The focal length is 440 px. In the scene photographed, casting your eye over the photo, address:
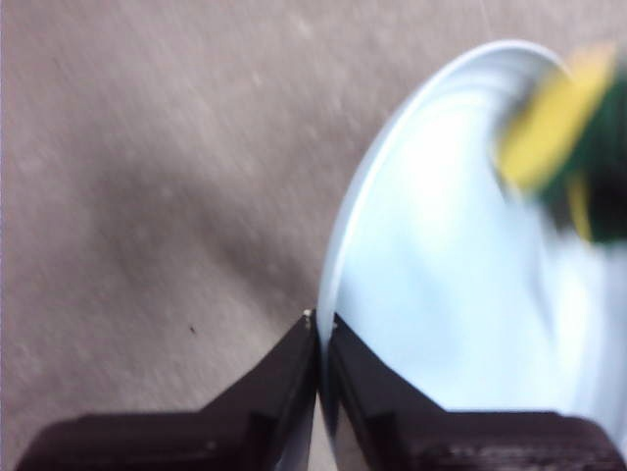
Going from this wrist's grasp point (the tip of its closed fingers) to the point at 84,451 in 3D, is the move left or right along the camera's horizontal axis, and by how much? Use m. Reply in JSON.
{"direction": "left", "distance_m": 0.028}

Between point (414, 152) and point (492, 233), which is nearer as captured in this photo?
point (414, 152)

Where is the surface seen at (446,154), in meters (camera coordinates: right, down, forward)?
(0.045, -0.030, 0.162)

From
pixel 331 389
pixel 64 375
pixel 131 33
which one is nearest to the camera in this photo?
pixel 331 389

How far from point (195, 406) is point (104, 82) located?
0.852ft

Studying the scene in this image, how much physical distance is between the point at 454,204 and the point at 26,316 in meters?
0.28

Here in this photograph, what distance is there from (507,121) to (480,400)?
0.11 meters

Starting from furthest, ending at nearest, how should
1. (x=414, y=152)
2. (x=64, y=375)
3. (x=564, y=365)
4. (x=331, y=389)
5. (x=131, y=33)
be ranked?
(x=131, y=33) > (x=64, y=375) > (x=564, y=365) > (x=414, y=152) > (x=331, y=389)

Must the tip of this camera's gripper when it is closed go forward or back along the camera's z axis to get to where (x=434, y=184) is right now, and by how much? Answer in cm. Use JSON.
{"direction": "forward", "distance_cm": 2.8}

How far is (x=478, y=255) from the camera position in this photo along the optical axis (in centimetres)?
17.6

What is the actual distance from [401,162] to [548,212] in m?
0.08

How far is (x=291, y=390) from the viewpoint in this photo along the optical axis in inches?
3.43

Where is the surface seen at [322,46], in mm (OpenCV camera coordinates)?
(2, -177, 417)

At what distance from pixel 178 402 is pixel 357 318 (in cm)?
19.5

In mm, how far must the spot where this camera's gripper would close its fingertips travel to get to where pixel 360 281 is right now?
22

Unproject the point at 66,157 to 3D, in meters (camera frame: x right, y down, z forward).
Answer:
(-0.189, -0.058, 0.332)

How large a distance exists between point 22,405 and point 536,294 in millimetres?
299

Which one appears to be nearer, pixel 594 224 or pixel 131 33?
pixel 594 224

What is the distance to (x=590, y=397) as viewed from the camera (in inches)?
8.01

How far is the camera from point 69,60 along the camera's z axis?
0.36 metres

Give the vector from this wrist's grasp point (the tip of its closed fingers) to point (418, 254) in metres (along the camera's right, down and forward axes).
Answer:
(0.035, -0.020, 0.026)

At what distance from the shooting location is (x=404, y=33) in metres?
0.44

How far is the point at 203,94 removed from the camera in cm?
37.3

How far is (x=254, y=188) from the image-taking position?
0.35 metres

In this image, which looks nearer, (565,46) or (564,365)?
(564,365)

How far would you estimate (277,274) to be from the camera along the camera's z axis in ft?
1.08

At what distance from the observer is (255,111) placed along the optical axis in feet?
1.24
